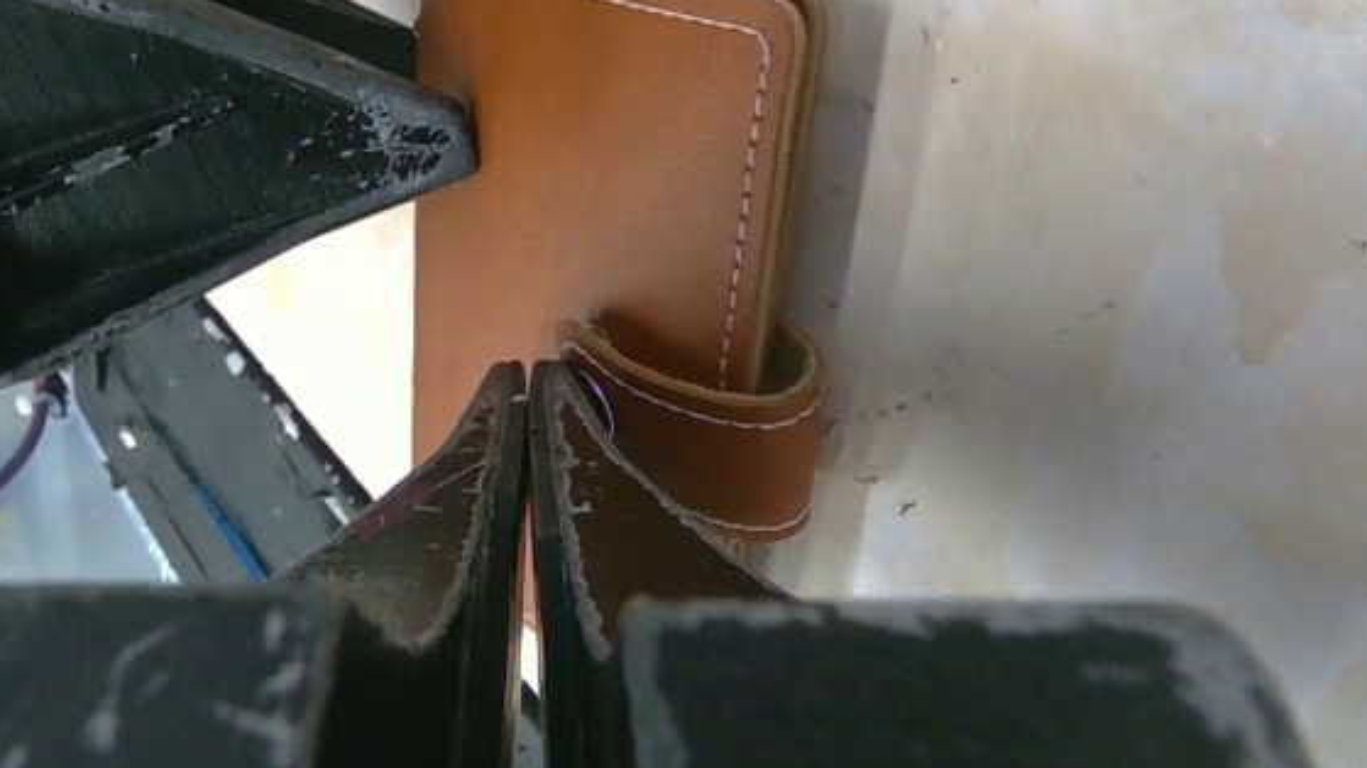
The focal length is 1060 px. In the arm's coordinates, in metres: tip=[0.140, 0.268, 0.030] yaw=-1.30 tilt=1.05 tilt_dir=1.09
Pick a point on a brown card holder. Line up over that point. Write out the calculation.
Brown card holder: pixel (627, 64)
Going straight down, the gripper lands at: (640, 352)
Error right in the image ≈ 0.011 m
Error up in the image ≈ 0.045 m
Image right, in the arm's axes = (cos(yaw), sin(yaw)) = (cos(-1.30), sin(-1.30)) = (0.267, -0.964)
Image up, in the arm's axes = (-sin(yaw), cos(yaw)) = (0.964, 0.267)
Move = error right × image right + error up × image up = 0.011 × (0.267, -0.964) + 0.045 × (0.964, 0.267) = (0.046, 0.001) m
New position = tip + move = (0.140, 0.268) + (0.046, 0.001) = (0.186, 0.269) m
Distance to move = √(0.046² + 0.001²) = 0.046 m
Lined up before moving (within 0.02 m)? 0.046 ≥ 0.02, so no
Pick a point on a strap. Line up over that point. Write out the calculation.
Strap: pixel (722, 448)
Going straight down, the gripper lands at: (640, 352)
Error right in the image ≈ 0.031 m
Error up in the image ≈ 0.000 m
Image right, in the arm's axes = (cos(yaw), sin(yaw)) = (cos(-1.30), sin(-1.30)) = (0.267, -0.964)
Image up, in the arm's axes = (-sin(yaw), cos(yaw)) = (0.964, 0.267)
Move = error right × image right + error up × image up = 0.031 × (0.267, -0.964) + 0.000 × (0.964, 0.267) = (0.008, -0.030) m
New position = tip + move = (0.140, 0.268) + (0.008, -0.030) = (0.148, 0.238) m
Distance to move = √(0.008² + (-0.030)²) = 0.031 m
Lined up before moving (within 0.02 m)? 0.031 ≥ 0.02, so no
